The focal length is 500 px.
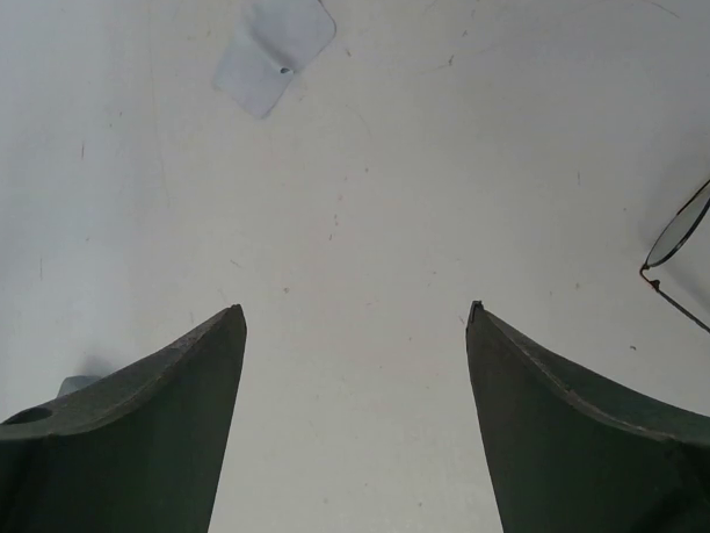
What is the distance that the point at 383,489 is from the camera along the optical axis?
34.9 cm

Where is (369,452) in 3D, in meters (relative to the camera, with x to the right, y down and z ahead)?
(0.010, 0.132, 0.357)

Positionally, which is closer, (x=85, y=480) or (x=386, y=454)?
(x=85, y=480)

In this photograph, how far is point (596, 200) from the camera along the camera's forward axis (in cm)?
30.3

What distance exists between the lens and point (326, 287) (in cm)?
38.7

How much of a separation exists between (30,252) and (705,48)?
65.9cm

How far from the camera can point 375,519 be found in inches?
13.78

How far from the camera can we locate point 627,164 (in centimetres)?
29.7

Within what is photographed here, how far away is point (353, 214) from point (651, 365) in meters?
0.220

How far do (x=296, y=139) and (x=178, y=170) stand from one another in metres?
0.136

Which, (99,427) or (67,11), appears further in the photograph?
(67,11)

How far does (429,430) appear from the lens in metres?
0.338

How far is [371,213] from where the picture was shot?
1.231ft

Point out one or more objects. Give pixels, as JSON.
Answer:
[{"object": "sunglasses", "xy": [686, 217]}]

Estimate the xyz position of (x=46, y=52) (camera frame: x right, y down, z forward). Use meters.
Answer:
(-0.378, -0.262, 0.610)

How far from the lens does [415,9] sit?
14.74 inches

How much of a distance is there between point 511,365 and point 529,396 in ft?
0.041

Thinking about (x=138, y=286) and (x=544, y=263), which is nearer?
(x=544, y=263)
